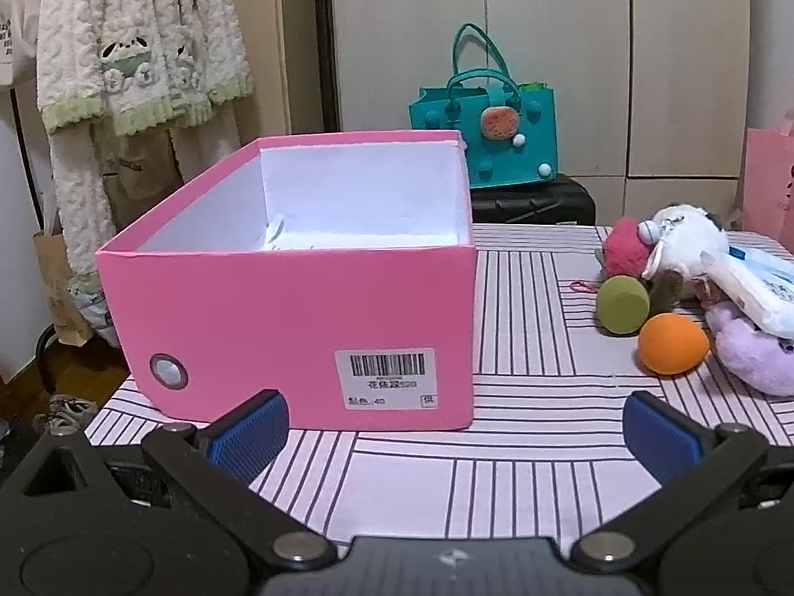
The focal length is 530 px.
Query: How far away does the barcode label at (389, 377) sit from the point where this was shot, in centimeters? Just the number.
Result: 26.7
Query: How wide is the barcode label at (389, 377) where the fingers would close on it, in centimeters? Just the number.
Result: 5.1
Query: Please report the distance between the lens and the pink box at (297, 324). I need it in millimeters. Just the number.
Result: 251
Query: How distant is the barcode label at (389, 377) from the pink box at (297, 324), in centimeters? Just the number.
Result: 5.5
